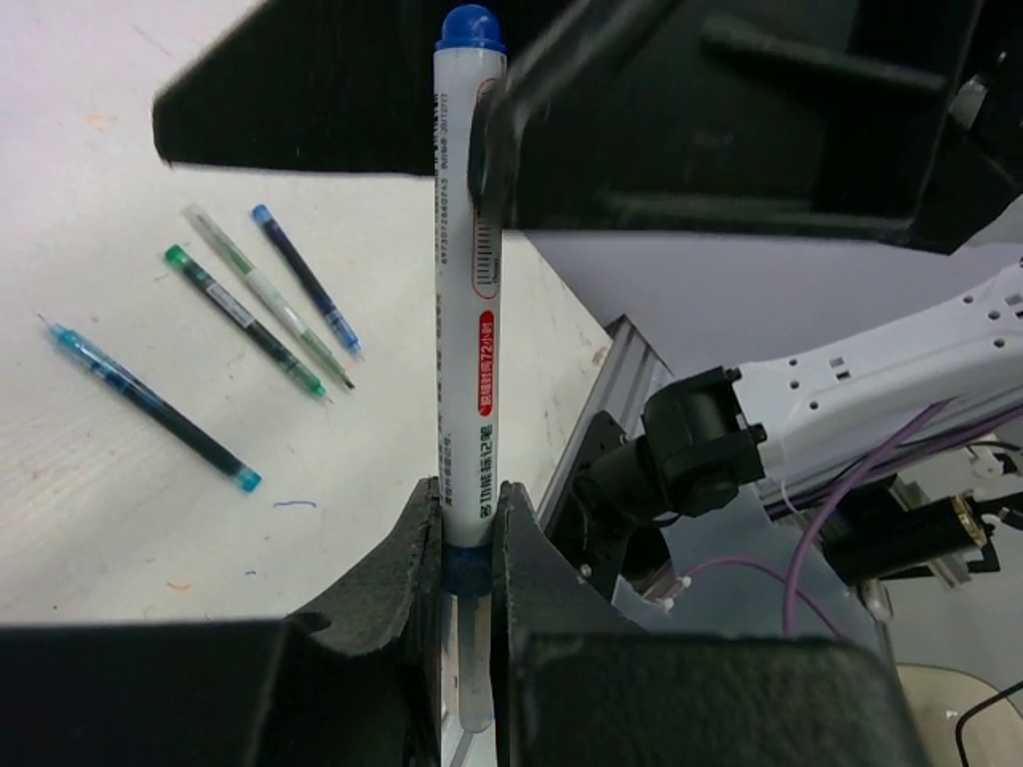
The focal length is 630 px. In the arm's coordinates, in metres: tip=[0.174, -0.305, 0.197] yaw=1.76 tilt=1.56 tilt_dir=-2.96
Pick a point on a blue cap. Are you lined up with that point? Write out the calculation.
Blue cap: at (470, 24)
Spot straight below the gripper: (191, 676)
Gap right in the image ≈ -0.061 m (as if seen from straight overhead; perspective puts the point's pixel right of the landing spot)
Gap up in the image ≈ 0.025 m
Image right, in the arm's axes = (cos(yaw), sin(yaw)) = (cos(1.76), sin(1.76)) = (-0.188, 0.982)
Image up, in the arm's axes = (-sin(yaw), cos(yaw)) = (-0.982, -0.188)
Move = gap right × image right + gap up × image up = -0.061 × (-0.188, 0.982) + 0.025 × (-0.982, -0.188) = (-0.013, -0.065) m
Target = tip + move = (0.174, -0.305) + (-0.013, -0.065) = (0.161, -0.370) m
Distance to move = √((-0.013)² + (-0.065)²) = 0.066 m
Lined up (within 0.02 m)? 0.066 ≥ 0.02, so no
